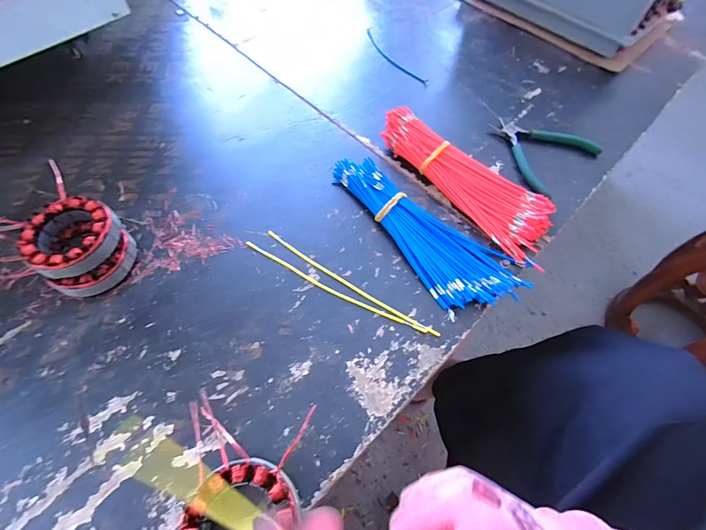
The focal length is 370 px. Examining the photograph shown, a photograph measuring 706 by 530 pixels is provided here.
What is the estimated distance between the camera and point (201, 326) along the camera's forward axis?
1.264 feet

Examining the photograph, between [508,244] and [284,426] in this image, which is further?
[508,244]

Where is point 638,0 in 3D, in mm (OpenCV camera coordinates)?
(444, -411, 562)

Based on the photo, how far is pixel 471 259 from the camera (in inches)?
16.54

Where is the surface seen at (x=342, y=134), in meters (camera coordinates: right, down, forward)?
(-0.015, -0.188, 0.521)

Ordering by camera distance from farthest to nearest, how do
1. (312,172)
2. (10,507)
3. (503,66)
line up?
(503,66), (312,172), (10,507)

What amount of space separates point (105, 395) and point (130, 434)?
0.047 meters

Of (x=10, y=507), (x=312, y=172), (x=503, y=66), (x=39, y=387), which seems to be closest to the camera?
(x=10, y=507)

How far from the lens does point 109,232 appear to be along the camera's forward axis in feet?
1.227

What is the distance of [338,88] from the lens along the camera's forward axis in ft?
1.929

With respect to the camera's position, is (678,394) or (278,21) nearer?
(678,394)

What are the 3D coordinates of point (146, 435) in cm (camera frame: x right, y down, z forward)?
(-18.7, 15.4, 33.2)

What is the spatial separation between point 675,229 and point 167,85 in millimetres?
1468

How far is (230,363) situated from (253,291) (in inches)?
3.19

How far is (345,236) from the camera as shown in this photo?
0.444 meters

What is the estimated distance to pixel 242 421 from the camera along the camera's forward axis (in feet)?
1.114

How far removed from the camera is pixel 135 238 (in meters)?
0.436

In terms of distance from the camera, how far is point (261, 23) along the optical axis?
26.17 inches

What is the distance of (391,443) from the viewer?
0.838m

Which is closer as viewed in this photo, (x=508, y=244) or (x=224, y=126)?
(x=508, y=244)

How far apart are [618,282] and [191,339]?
3.753 feet

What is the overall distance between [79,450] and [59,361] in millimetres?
93

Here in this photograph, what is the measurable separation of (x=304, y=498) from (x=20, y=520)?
230 mm
